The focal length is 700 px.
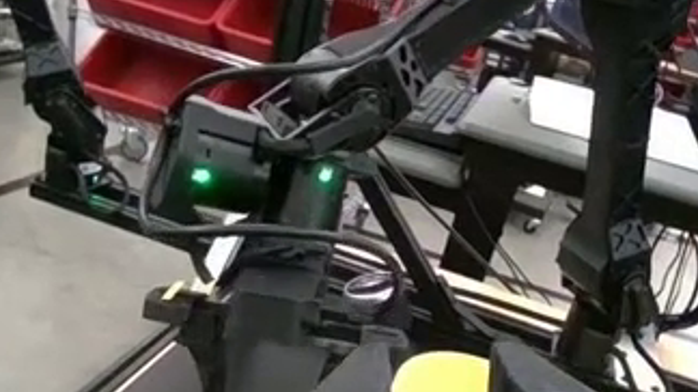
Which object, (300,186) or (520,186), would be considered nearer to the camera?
(300,186)

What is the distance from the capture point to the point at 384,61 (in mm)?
469

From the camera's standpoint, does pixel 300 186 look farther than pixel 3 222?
No

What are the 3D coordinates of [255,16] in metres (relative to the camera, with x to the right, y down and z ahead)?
(-0.369, -0.705, 2.832)

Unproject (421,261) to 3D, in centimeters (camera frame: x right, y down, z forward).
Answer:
(7.3, 6.7, 70.1)

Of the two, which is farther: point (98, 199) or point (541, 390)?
point (98, 199)

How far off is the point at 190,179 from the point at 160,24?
2.587 m

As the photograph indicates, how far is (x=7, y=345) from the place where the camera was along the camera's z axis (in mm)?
1998

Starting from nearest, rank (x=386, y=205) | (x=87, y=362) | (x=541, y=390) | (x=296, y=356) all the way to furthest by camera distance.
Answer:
(x=541, y=390) → (x=296, y=356) → (x=386, y=205) → (x=87, y=362)

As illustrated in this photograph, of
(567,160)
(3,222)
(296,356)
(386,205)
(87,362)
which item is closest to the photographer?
(296,356)

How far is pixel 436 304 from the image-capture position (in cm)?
70.6

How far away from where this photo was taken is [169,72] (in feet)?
10.058

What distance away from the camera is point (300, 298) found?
416mm

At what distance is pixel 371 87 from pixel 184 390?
0.280m

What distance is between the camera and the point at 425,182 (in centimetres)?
107.5

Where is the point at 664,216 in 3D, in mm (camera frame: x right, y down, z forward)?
(448, 30, 981)

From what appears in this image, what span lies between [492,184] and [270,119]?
2.107 ft

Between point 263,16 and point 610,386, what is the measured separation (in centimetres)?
244.4

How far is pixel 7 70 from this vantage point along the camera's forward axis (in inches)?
177.86

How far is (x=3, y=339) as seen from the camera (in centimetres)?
201.7

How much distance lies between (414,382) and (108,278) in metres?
2.218

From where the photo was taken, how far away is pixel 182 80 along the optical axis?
120.08 inches

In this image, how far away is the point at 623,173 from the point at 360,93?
279 mm
